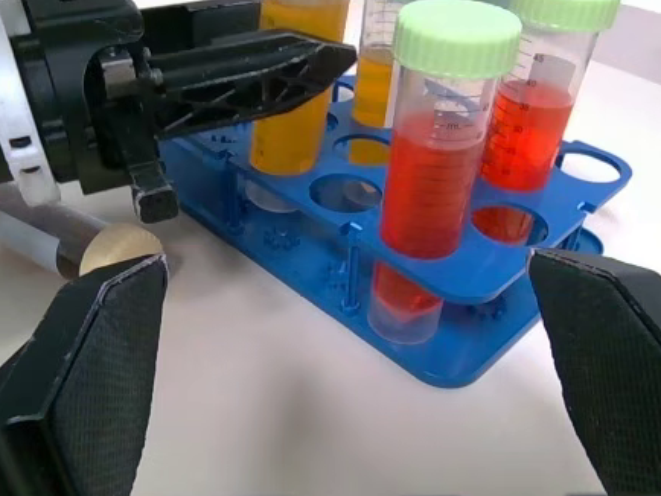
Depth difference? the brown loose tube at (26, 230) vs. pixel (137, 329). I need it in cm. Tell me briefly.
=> It's 14.0 cm deeper.
